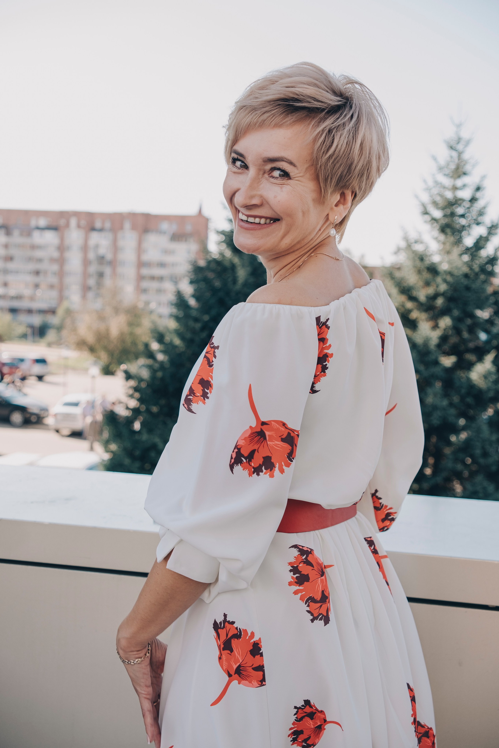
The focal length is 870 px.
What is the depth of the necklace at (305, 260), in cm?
119.0
